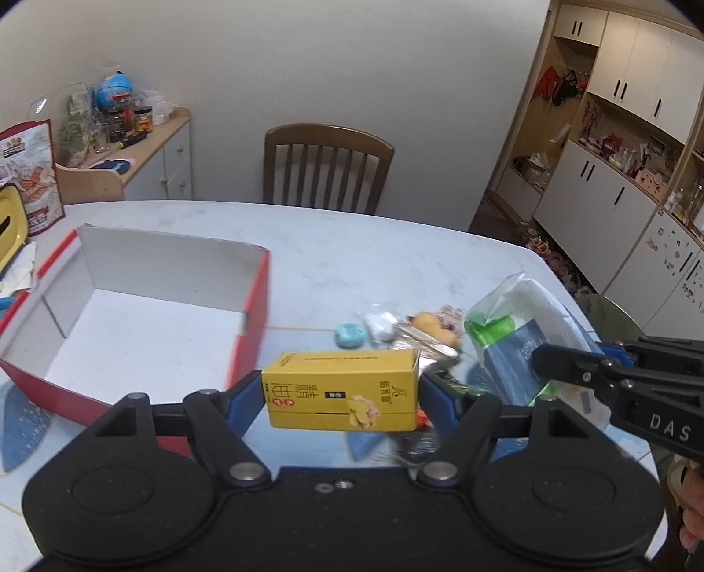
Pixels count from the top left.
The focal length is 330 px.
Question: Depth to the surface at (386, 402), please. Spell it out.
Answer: Thirteen centimetres

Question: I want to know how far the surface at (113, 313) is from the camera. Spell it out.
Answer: Thirty-six centimetres

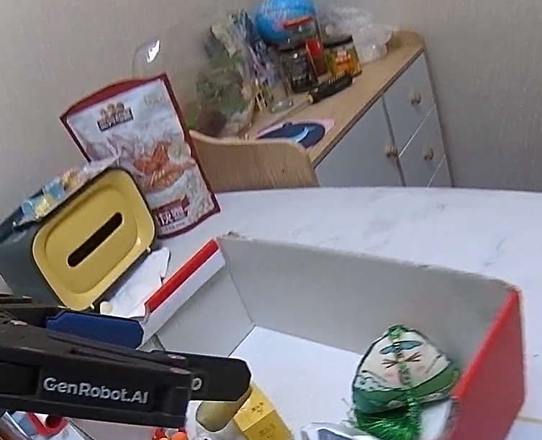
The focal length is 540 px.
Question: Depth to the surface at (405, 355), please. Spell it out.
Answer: Thirty-five centimetres

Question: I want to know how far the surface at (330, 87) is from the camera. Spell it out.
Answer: Ninety-nine centimetres

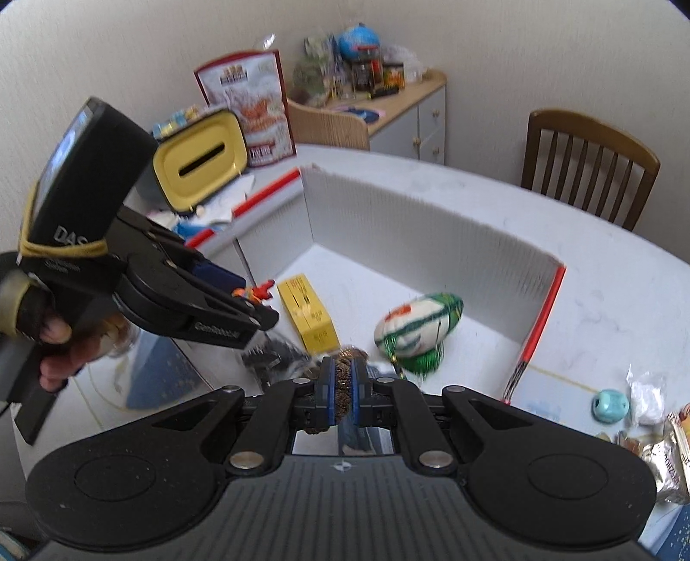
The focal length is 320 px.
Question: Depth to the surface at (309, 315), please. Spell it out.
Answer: Twenty-nine centimetres

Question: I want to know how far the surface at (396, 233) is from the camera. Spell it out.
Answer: Thirty centimetres

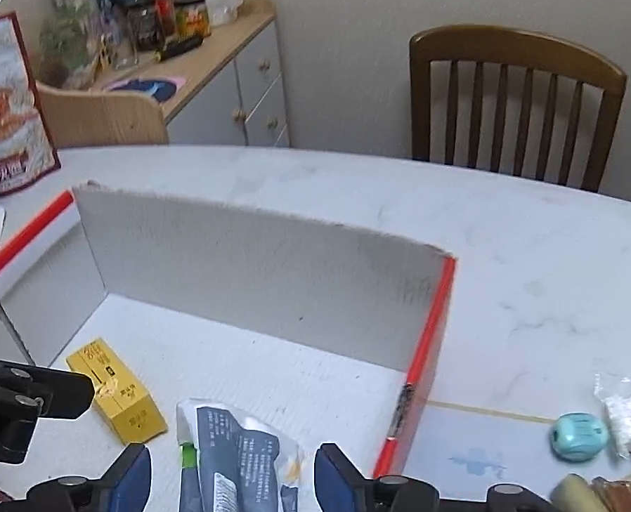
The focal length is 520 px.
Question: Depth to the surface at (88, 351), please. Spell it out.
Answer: Thirty-three centimetres

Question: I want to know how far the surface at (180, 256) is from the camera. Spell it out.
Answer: Thirty-six centimetres

